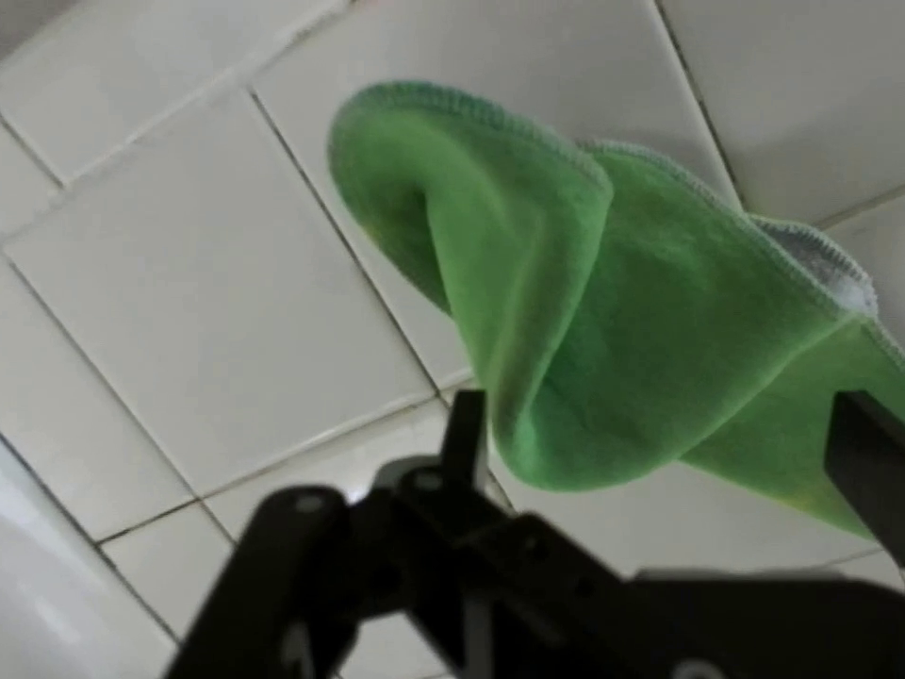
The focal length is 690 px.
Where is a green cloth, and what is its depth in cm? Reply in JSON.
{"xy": [669, 328], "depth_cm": 17.3}
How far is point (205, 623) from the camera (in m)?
0.085
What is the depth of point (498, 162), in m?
0.131
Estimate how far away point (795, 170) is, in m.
0.186
